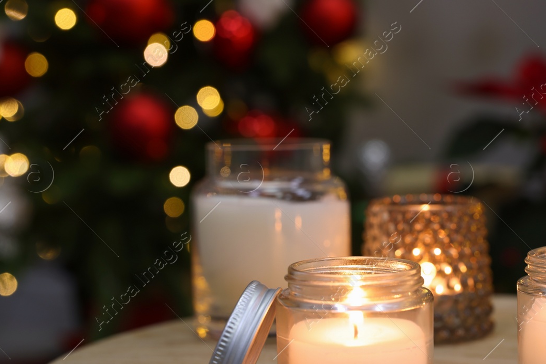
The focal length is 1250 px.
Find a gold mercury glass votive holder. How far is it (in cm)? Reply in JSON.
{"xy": [439, 256], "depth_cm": 67.8}
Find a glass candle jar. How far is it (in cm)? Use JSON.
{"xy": [261, 219], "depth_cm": 69.0}
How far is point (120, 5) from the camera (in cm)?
98.5
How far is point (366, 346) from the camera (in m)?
0.542
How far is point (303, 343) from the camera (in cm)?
55.0
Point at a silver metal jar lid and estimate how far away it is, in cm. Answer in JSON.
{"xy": [237, 351], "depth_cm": 55.5}
